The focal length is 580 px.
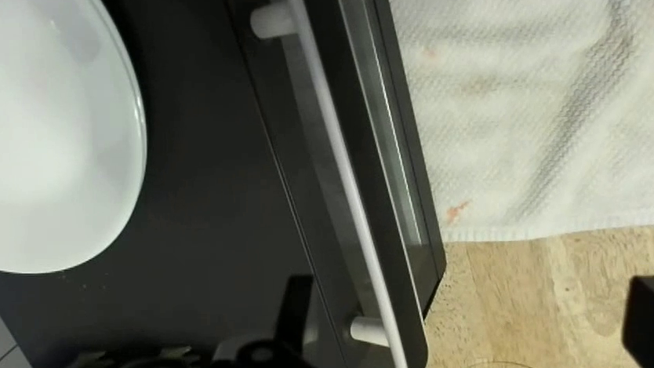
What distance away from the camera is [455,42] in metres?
0.401

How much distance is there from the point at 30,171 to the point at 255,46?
0.121 meters

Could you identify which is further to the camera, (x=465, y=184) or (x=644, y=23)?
(x=465, y=184)

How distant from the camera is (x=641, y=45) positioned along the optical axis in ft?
1.202

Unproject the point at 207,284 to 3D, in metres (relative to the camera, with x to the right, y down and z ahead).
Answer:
(-0.059, 0.050, 0.286)

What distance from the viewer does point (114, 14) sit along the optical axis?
0.782 feet

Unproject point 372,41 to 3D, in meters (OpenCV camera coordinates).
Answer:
(0.030, -0.092, 0.380)

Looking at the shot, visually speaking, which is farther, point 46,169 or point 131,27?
point 46,169

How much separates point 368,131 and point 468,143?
20.4cm

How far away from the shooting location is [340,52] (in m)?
0.227

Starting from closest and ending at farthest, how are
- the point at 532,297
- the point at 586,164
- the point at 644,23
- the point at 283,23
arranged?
the point at 283,23
the point at 644,23
the point at 586,164
the point at 532,297

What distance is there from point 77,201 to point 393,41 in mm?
235

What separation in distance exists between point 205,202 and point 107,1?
0.295 ft

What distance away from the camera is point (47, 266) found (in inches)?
11.14

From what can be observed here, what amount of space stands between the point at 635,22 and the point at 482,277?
0.723 feet

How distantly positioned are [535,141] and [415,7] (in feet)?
0.418

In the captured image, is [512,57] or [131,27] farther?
[512,57]

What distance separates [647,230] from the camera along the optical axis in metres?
0.417

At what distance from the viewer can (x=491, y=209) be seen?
440 mm

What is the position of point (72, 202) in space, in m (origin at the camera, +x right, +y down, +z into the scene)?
(-0.115, 0.009, 0.270)

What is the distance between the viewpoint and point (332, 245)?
276mm

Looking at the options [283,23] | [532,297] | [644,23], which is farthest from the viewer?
[532,297]

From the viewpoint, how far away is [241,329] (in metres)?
0.292
